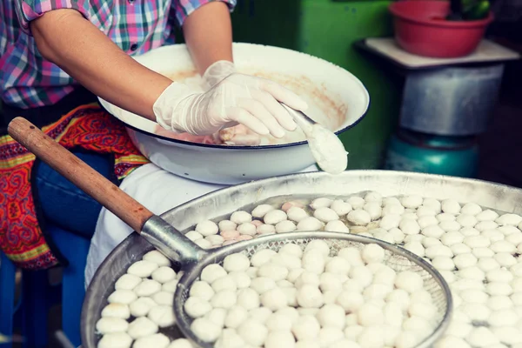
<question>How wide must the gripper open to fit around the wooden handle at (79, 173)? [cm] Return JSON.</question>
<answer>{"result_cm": 2.8}</answer>
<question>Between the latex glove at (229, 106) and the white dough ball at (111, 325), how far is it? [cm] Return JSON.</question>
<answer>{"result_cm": 34.0}</answer>
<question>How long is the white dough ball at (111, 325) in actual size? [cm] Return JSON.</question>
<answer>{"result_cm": 3.6}</answer>
